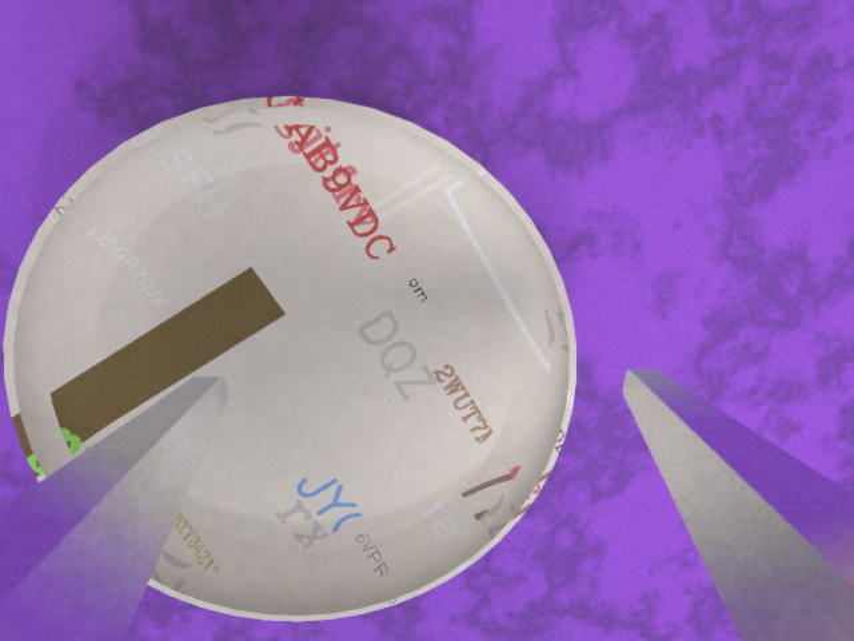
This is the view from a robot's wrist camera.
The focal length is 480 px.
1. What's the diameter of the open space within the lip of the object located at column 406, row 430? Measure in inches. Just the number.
6.1
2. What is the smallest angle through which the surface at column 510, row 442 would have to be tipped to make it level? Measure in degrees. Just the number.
31
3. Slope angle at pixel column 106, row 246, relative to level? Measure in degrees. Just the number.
32
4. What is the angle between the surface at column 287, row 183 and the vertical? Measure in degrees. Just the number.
90
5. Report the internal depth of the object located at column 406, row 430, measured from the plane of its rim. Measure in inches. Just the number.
0.6
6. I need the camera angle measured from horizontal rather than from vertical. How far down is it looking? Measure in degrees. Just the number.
74
